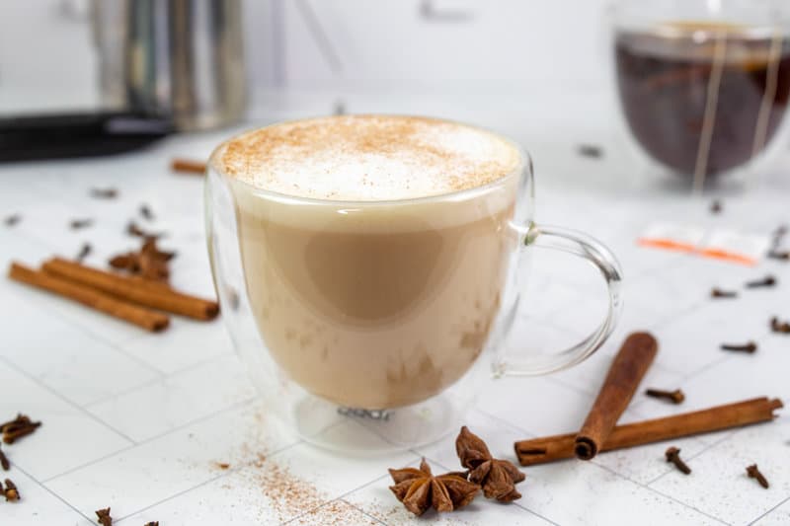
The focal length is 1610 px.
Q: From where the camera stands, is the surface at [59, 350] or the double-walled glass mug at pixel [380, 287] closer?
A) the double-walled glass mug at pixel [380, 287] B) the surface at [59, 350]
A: A)
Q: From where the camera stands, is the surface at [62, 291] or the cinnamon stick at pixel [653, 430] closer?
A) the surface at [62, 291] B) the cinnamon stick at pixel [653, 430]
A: B)
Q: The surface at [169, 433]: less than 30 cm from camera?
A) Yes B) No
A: B)
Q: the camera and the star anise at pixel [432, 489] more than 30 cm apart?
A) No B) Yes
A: B)
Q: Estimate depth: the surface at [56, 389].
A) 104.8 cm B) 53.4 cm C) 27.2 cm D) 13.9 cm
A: B)
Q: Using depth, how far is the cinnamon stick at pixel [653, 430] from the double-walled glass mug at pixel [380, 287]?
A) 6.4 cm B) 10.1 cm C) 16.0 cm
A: B)
